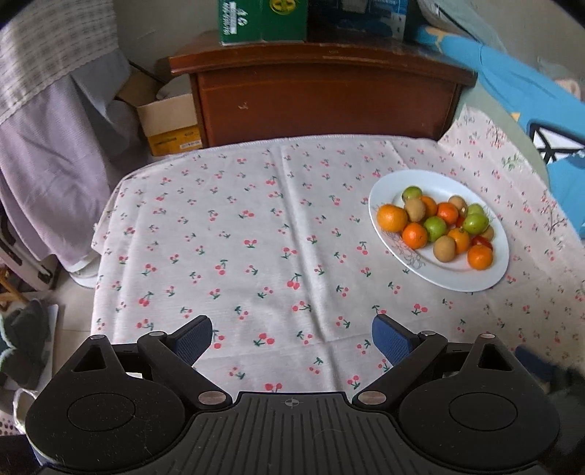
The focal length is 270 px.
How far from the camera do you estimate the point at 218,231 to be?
1.005 ft

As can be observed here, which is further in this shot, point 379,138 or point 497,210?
point 379,138

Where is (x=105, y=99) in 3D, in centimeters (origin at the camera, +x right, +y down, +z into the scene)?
(-35.0, -28.5, 35.8)

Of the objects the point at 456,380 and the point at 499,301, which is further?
the point at 499,301

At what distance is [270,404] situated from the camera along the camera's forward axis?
5.9 centimetres

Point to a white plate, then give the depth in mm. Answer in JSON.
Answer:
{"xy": [471, 281], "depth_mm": 255}

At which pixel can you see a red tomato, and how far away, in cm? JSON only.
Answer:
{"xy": [483, 240], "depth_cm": 27.6}

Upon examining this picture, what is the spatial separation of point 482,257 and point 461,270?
2.9 cm

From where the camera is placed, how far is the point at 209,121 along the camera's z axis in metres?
0.369

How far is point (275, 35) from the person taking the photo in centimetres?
27.0

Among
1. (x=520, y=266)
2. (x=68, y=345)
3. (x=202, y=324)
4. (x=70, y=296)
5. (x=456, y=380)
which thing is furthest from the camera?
(x=70, y=296)

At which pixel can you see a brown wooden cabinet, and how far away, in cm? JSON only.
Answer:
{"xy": [322, 98], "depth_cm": 36.7}

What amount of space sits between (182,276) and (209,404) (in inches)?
9.06

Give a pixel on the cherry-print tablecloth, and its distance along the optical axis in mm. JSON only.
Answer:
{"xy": [255, 238], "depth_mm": 302}

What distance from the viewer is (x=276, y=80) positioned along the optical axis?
0.334 metres

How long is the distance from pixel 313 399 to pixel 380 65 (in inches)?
16.42

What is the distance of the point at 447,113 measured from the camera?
1.327 ft

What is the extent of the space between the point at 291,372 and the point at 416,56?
45.1 cm

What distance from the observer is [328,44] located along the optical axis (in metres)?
0.286

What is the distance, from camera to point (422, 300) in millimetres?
254

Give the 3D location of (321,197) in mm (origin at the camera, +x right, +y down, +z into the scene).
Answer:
(35, -69, 340)
